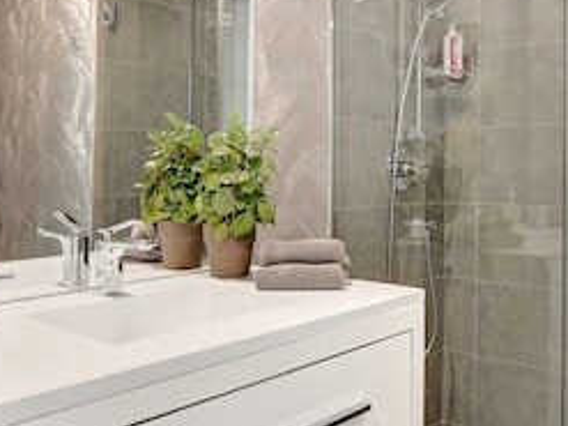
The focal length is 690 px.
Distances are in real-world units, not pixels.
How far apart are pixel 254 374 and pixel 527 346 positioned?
1.59m

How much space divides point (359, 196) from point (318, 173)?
0.24m

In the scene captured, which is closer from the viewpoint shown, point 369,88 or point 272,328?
point 272,328

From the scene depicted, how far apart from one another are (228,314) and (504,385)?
1444mm

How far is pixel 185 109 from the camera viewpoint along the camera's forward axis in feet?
5.80

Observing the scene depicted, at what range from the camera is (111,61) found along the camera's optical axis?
1.60 m

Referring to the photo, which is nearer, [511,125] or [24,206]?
[24,206]

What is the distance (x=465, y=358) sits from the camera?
8.51 feet

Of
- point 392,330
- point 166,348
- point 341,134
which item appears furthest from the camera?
point 341,134

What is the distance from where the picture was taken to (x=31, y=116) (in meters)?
1.47

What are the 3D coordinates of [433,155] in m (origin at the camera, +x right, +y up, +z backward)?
(0.56, 0.22, -2.54)

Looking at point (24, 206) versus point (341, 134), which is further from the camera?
point (341, 134)

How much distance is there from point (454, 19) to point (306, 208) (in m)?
1.00

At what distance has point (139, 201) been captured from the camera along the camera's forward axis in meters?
1.72

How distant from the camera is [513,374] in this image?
2492 mm

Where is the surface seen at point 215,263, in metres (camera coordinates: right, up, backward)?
(-0.16, -0.12, -1.72)

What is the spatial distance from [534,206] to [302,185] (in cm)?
89

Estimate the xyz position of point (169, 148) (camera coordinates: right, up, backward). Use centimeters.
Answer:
(-28, 16, -171)

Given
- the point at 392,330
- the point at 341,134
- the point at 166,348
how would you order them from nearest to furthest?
1. the point at 166,348
2. the point at 392,330
3. the point at 341,134

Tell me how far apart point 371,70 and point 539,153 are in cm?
66

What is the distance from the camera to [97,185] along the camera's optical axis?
1619 mm

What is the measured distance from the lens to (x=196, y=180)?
1.72 m

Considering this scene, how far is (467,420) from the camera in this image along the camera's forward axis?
2608 mm
